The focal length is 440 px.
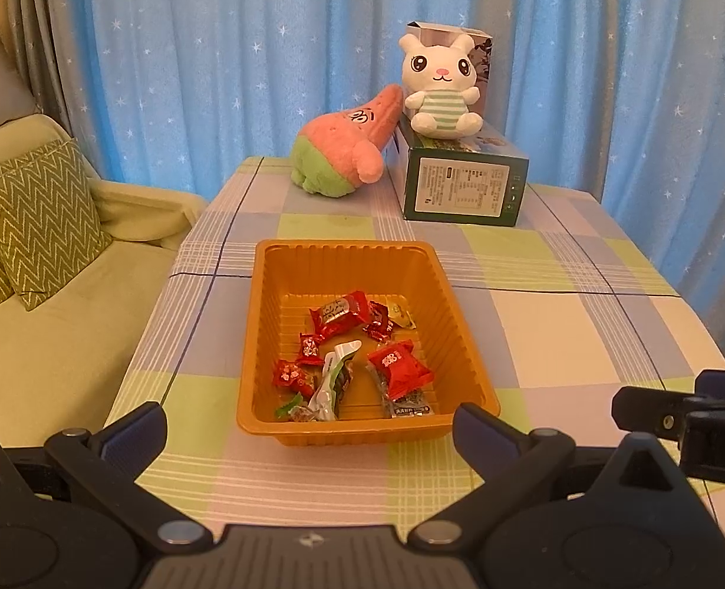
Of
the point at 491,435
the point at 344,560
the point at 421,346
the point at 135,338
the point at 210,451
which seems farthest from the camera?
the point at 135,338

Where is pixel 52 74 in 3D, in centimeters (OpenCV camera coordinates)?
(-99.1, -73.8, 104.3)

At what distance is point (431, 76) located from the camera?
629 mm

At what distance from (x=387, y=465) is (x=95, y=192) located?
125.1 centimetres

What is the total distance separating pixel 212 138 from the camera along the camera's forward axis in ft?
3.820

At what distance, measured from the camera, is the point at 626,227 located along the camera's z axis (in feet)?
3.342

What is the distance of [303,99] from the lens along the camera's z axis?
39.10 inches

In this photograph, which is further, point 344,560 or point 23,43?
point 23,43

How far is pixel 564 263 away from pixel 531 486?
2.171ft

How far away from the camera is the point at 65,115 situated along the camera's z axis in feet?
3.754

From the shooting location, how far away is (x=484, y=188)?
692 millimetres

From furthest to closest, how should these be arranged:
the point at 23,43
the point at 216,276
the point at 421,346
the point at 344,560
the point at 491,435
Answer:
the point at 23,43
the point at 216,276
the point at 421,346
the point at 491,435
the point at 344,560

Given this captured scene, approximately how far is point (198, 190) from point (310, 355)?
1.056 m

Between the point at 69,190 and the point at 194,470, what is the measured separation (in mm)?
1060

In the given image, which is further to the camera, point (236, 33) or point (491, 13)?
point (236, 33)

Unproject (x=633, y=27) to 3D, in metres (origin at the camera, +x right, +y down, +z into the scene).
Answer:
(0.626, -0.584, 0.705)

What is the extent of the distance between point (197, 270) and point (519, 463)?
0.550 meters

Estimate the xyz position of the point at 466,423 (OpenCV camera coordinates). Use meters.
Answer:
(0.032, 0.039, 0.128)

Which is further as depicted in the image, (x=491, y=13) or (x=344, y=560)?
(x=491, y=13)

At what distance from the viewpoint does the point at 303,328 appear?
1.627ft

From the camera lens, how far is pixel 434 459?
37.7cm

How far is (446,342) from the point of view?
43.9 cm

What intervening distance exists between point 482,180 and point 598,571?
693 mm
